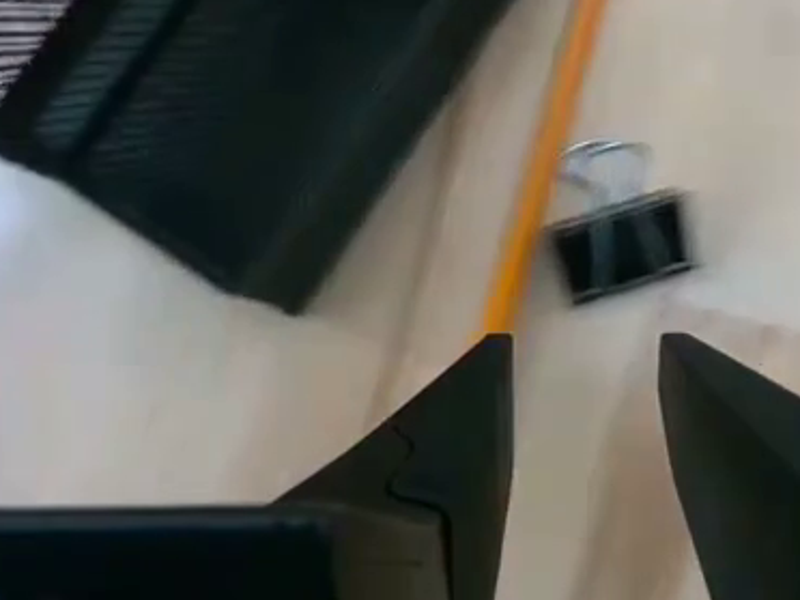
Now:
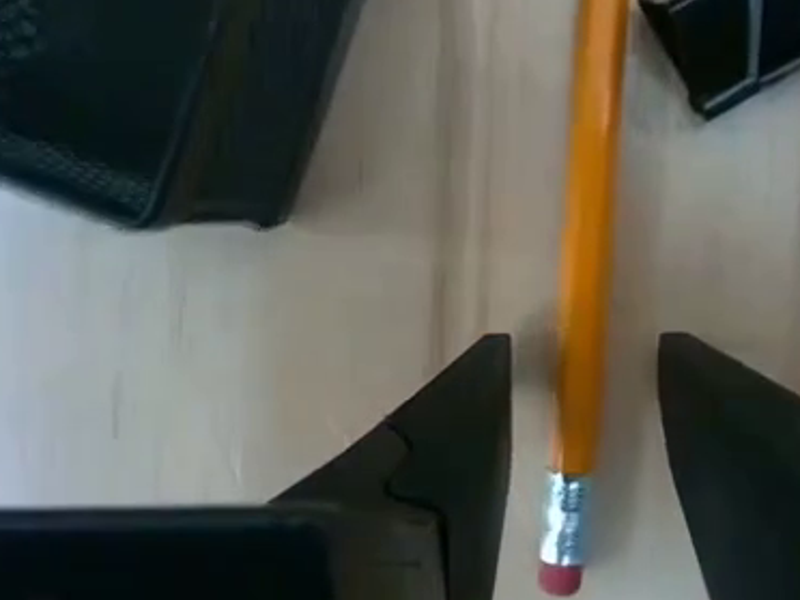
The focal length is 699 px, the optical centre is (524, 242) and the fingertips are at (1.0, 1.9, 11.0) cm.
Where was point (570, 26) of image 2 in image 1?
[502, 224]
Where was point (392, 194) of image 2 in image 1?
[367, 315]
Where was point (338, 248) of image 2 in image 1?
[328, 340]
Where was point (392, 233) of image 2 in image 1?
[363, 338]
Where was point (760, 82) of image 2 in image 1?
[607, 290]
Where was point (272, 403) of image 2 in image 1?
[258, 437]
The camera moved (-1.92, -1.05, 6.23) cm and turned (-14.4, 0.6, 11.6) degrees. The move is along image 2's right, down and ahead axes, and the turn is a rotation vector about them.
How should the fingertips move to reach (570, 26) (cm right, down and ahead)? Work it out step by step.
Match in image 1: (502, 224)
Lens distortion: small
Corrected for the turn = (502, 224) rotated by (14.4, -0.6, -11.6) degrees = (472, 50)
Shift in x = 472 - 570 = -98 px
Pixels from centre = 472 - 524 = -52 px
Depth = (focal length * move right - pixels from centre * move ahead) / shift = (699 * (-1.92) - (-52) * 6.23) / (-98) = (-1342.08 - (-323.96)) / (-98) = -1018.12 / (-98) = 10.4 cm
Right of the camera = (x - centre x) * depth / focal length = (570 - 524) * 10.4 / 699 = 0.7 cm
Down from the camera = (y - centre y) * depth / focal length = (26 - 242) * 10.4 / 699 = -3.2 cm
From the fingertips = (right, down, depth) - fingertips = (0.7, -3.2, 10.4) - (1.0, 1.9, 11.0) = (-0.3, -5.1, -0.6) cm
If I closed now, would that point be between the fingertips? no
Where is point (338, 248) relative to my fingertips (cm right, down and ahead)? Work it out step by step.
Match in image 1: (328, 340)
Lens distortion: small
Corrected for the turn = (328, 340) rotated by (14.4, -0.6, -11.6) degrees = (328, 203)
Shift in y = 203 - 248 = -45 px
Pixels from centre = 203 - 242 = -39 px
Depth = (focal length * move down - pixels from centre * move ahead) / shift = (699 * (-1.05) - (-39) * 6.23) / (-45) = (-733.95 - (-242.97)) / (-45) = -490.98 / (-45) = 10.9 cm
Right of the camera = (x - centre x) * depth / focal length = (338 - 524) * 10.9 / 699 = -2.9 cm
Down from the camera = (y - centre y) * depth / focal length = (248 - 242) * 10.9 / 699 = 0.1 cm
From the fingertips = (right, down, depth) - fingertips = (-2.9, 0.1, 10.9) - (1.0, 1.9, 11.0) = (-3.9, -1.8, -0.1) cm
If I closed now, would that point be between the fingertips? maybe
